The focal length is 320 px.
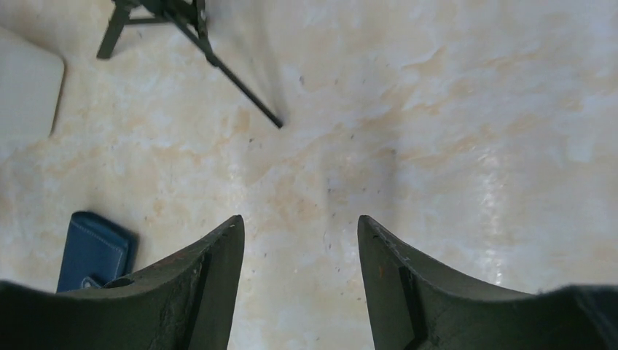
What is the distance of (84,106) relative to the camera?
0.298 meters

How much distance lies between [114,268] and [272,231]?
0.504 feet

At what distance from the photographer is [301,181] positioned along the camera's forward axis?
237 millimetres

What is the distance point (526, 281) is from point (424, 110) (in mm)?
125

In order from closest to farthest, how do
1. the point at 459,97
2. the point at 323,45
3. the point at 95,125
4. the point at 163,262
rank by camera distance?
the point at 163,262
the point at 459,97
the point at 323,45
the point at 95,125

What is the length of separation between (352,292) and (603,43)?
8.49 inches

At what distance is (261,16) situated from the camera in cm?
23.6

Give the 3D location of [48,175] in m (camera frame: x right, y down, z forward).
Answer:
(-0.269, -0.002, 0.321)

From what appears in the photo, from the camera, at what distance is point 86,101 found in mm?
297

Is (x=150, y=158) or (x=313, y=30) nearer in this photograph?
(x=313, y=30)

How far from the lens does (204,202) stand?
0.265 meters

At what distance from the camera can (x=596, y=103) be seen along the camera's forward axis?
17.8cm

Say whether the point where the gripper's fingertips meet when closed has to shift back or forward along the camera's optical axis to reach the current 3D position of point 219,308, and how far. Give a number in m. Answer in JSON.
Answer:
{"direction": "back", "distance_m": 0.046}

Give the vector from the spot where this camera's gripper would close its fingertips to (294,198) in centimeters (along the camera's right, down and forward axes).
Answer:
(-0.8, -0.4, 9.1)

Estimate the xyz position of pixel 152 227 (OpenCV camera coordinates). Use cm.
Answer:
(-14.2, 4.5, 28.4)

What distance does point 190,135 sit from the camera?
26.4 cm

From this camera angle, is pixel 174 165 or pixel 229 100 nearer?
pixel 229 100

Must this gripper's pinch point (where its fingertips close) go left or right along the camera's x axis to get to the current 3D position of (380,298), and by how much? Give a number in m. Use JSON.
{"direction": "right", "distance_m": 0.027}

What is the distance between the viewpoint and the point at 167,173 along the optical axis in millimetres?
274

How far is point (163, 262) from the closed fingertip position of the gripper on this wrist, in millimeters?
73

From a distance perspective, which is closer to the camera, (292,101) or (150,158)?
(292,101)

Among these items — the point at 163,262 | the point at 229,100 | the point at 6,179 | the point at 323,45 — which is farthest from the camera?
the point at 6,179

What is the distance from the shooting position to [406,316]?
0.252 feet

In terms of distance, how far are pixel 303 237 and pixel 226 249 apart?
0.438 ft

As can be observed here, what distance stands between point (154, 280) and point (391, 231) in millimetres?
174

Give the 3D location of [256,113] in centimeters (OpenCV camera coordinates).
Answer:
(-4.1, -4.9, 24.3)

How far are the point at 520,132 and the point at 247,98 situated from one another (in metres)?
0.188
